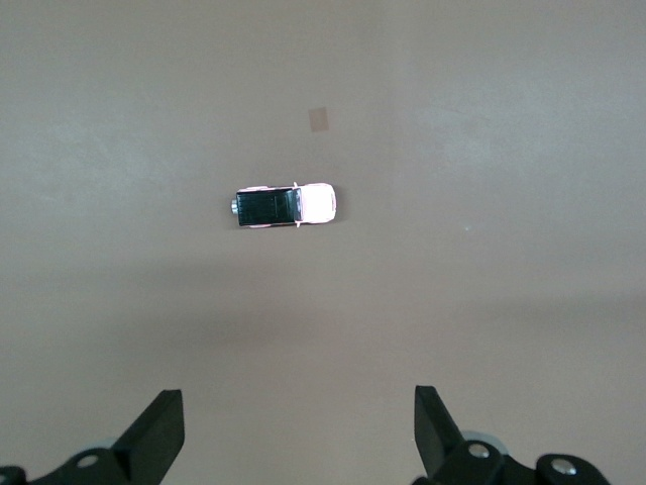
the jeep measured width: 0.048 metres
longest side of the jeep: 0.136 metres
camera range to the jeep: 0.497 metres
